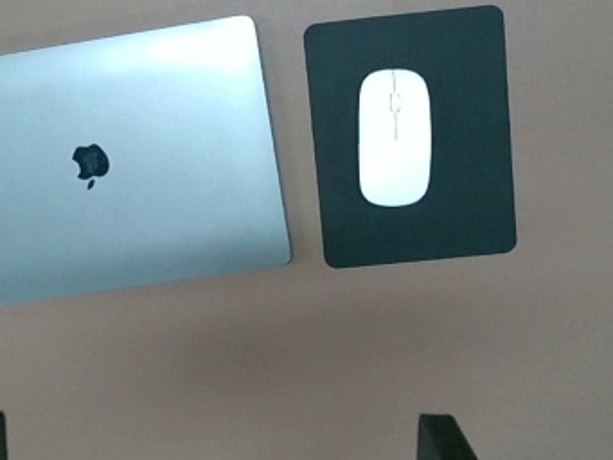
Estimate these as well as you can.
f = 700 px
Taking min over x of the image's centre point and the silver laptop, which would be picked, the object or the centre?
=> the object
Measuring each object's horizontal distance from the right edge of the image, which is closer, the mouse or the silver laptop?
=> the mouse
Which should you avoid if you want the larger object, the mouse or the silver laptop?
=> the mouse
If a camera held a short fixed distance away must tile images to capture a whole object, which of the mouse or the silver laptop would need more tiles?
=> the silver laptop
